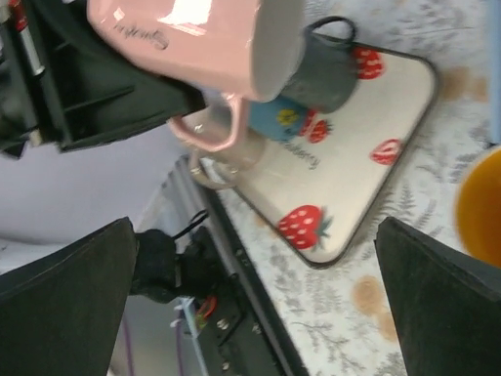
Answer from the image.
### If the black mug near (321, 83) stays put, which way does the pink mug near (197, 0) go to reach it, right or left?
right

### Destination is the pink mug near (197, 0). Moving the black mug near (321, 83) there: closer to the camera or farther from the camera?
closer

